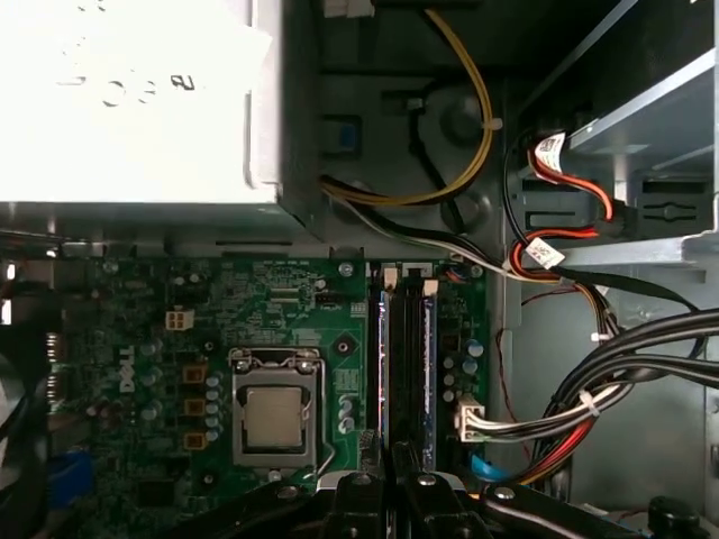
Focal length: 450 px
Query: need width of the CPU socket
[m] Tell me briefly.
Result: Approximately 0.047 m.
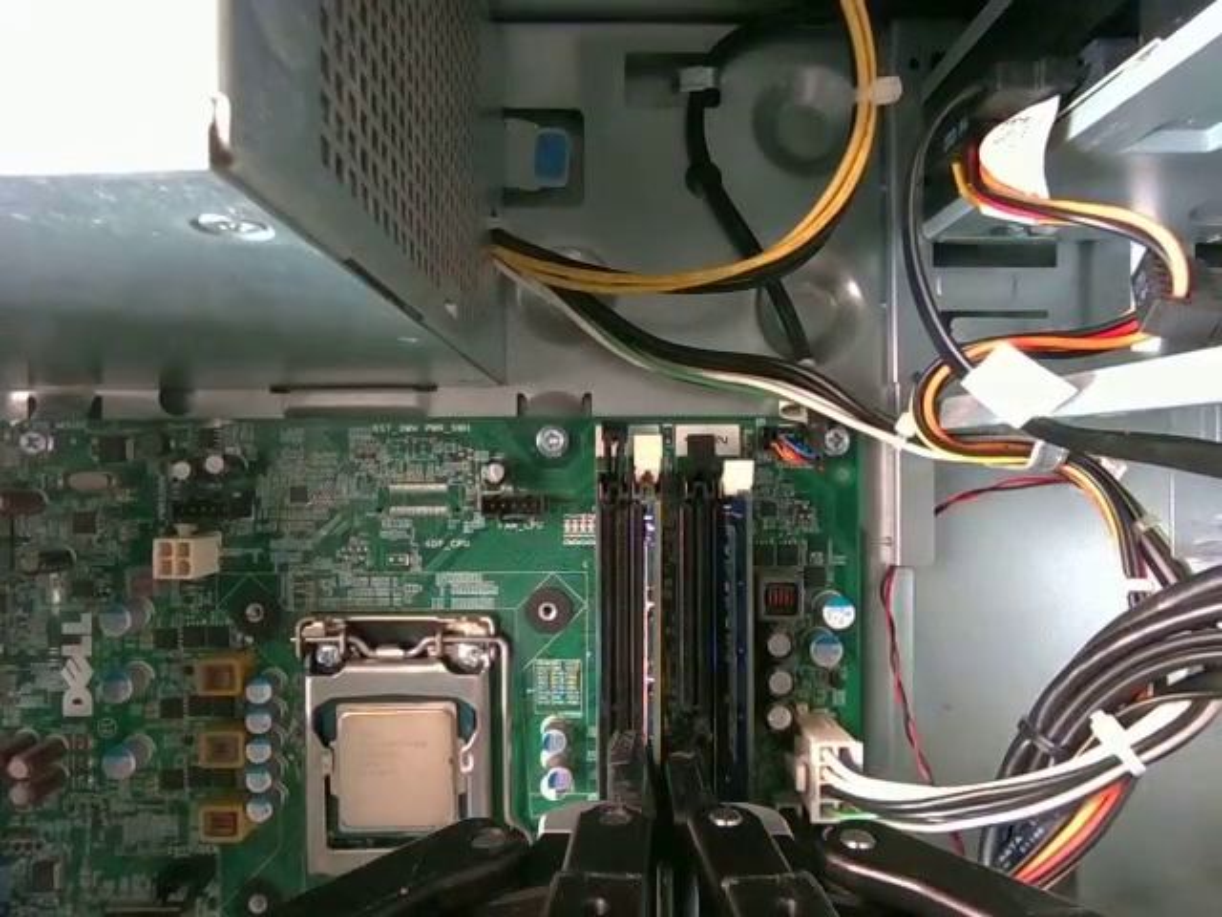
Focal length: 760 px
Query: need width of the square metal processor socket
[m] Tell me briefly.
Result: Approximately 0.031 m.
